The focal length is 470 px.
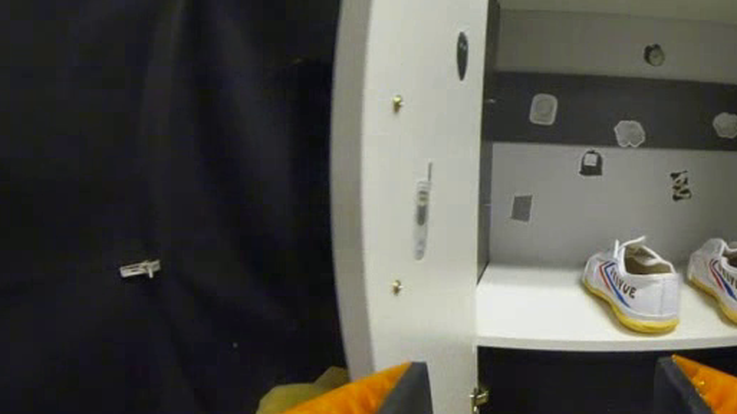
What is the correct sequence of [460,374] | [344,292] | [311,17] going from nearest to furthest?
[344,292], [460,374], [311,17]

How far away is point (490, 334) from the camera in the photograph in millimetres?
437

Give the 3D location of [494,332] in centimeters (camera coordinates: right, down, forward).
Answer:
(11.9, 14.7, 43.8)

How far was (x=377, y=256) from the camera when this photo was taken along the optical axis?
20.1 cm

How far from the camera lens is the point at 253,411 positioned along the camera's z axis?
3.229ft

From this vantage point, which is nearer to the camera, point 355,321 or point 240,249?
point 355,321

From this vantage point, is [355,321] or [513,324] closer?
[355,321]

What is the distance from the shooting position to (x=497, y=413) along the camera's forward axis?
542mm

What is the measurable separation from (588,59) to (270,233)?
700 millimetres

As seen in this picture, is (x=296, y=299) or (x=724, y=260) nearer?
(x=724, y=260)

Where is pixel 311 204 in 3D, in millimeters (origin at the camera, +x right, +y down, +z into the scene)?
(-116, -3, 915)

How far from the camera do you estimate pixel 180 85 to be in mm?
903

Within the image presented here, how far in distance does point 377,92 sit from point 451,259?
0.607 feet

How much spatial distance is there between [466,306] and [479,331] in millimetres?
71

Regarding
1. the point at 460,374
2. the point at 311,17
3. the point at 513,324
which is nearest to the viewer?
the point at 460,374

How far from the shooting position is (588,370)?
60.7 centimetres

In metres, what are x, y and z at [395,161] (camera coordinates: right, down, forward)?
(0.012, -0.024, 0.214)

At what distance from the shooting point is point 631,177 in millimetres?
585

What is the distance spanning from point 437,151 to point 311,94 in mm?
659

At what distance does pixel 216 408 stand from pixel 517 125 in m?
0.974

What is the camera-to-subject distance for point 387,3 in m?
0.177

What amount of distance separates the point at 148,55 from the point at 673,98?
99.4 cm

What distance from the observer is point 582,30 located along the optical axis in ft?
1.836
